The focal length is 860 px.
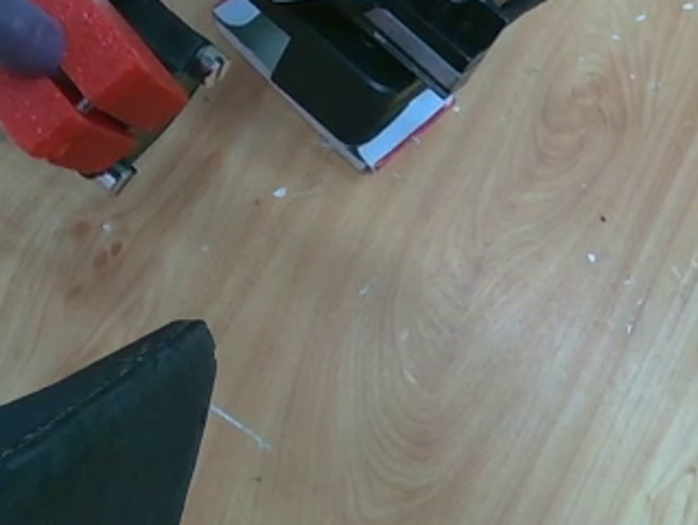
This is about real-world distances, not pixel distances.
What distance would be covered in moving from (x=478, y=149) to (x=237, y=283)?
0.293ft

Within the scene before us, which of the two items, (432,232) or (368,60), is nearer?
(368,60)

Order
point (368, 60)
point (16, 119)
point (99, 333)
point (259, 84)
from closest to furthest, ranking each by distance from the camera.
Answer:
1. point (16, 119)
2. point (368, 60)
3. point (99, 333)
4. point (259, 84)

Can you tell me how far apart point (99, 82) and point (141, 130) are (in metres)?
0.01

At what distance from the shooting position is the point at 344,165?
0.27m

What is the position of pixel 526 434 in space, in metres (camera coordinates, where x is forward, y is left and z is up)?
(0.259, -0.055, -0.053)

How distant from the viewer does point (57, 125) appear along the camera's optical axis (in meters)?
0.11

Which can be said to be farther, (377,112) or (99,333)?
(99,333)

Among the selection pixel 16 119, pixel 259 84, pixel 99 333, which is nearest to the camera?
pixel 16 119

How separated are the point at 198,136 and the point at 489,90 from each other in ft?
0.32

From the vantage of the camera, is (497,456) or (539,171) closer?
(497,456)

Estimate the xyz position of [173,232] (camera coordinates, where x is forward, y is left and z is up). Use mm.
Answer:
(263, 51, 9)

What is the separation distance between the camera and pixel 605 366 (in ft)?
0.88

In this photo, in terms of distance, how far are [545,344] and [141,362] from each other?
0.549 feet

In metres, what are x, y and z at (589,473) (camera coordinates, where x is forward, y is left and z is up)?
(0.258, -0.074, -0.065)

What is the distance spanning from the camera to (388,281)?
0.27 m

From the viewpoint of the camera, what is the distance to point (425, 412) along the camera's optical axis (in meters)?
0.26

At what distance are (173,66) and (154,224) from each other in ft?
0.48

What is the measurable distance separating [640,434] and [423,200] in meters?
0.10

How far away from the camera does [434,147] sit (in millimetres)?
279

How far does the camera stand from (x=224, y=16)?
0.887 ft

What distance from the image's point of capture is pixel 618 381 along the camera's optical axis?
26.6 cm

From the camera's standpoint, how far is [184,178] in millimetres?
267
